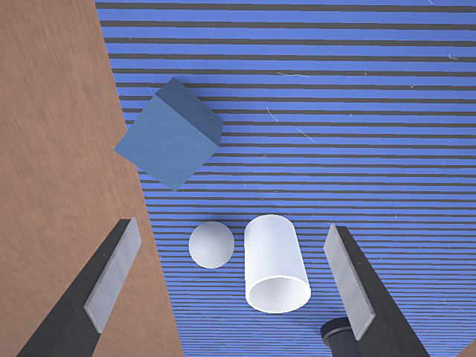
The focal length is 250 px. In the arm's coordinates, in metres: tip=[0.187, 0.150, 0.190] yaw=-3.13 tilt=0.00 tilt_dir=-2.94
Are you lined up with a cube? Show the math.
Cube: at (172, 135)
Spot straight below the gripper: (236, 117)
Gap right in the image ~ -0.050 m
Gap up in the image ~ 0.005 m, ignoring height (the point only appears below the landing spot because of the viewpoint)
Image right, in the arm's axes = (cos(yaw), sin(yaw)) = (cos(-3.13), sin(-3.13)) = (-1.000, -0.012)
Image up, in the arm's axes = (-sin(yaw), cos(yaw)) = (0.012, -1.000)
Move = gap right * image right + gap up * image up = -0.050 * (-1.000, -0.012) + 0.005 * (0.012, -1.000) = (0.050, -0.004) m
Goal = tip + move = (0.187, 0.150) + (0.050, -0.004) = (0.237, 0.146) m
Length of the move = sqrt(0.050**2 + (-0.004)**2) = 0.050 m
Lined up (within 0.02 m)? 0.050 >= 0.02, so no
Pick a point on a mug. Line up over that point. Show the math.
Mug: at (272, 261)
Spot straight below the gripper: (236, 117)
Gap right in the image ~ 0.043 m
Gap up in the image ~ -0.128 m
Image right, in the arm's axes = (cos(yaw), sin(yaw)) = (cos(-3.13), sin(-3.13)) = (-1.000, -0.012)
Image up, in the arm's axes = (-sin(yaw), cos(yaw)) = (0.012, -1.000)
Move = gap right * image right + gap up * image up = 0.043 * (-1.000, -0.012) + (-0.128) * (0.012, -1.000) = (-0.045, 0.127) m
Goal = tip + move = (0.187, 0.150) + (-0.045, 0.127) = (0.142, 0.277) m
Length of the move = sqrt((-0.045)**2 + 0.127**2) = 0.135 m
Lined up before moving (within 0.02 m)? 0.135 >= 0.02, so no
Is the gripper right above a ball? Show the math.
Ball: at (211, 245)
Spot straight below the gripper: (236, 117)
Gap right in the image ~ -0.024 m
Gap up in the image ~ -0.134 m
Image right, in the arm's axes = (cos(yaw), sin(yaw)) = (cos(-3.13), sin(-3.13)) = (-1.000, -0.012)
Image up, in the arm's axes = (-sin(yaw), cos(yaw)) = (0.012, -1.000)
Move = gap right * image right + gap up * image up = -0.024 * (-1.000, -0.012) + (-0.134) * (0.012, -1.000) = (0.022, 0.134) m
Goal = tip + move = (0.187, 0.150) + (0.022, 0.134) = (0.209, 0.284) m
Length of the move = sqrt(0.022**2 + 0.134**2) = 0.136 m
Lined up (within 0.02 m)? 0.136 >= 0.02, so no
